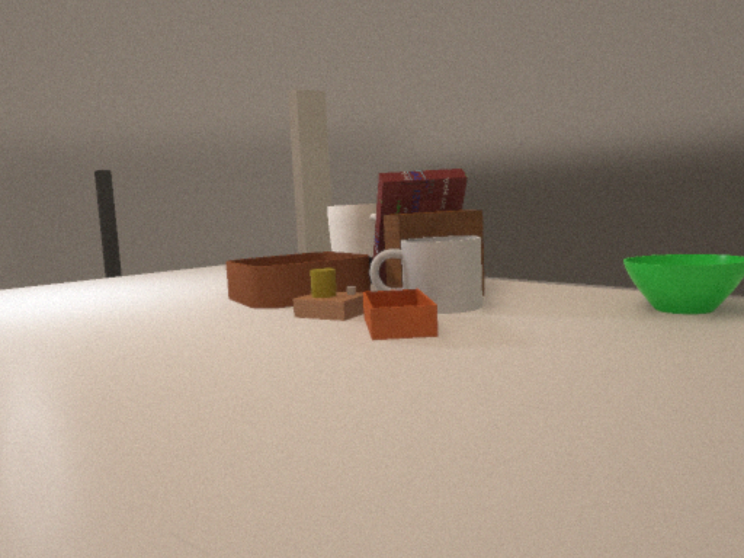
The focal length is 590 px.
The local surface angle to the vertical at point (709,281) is 26°.
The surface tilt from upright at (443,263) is 0°.
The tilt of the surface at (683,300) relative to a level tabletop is 55°.
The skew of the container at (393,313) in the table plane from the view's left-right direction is 86°.
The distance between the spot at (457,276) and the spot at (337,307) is 130mm.
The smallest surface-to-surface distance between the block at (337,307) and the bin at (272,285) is 43mm.
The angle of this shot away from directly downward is 83°.
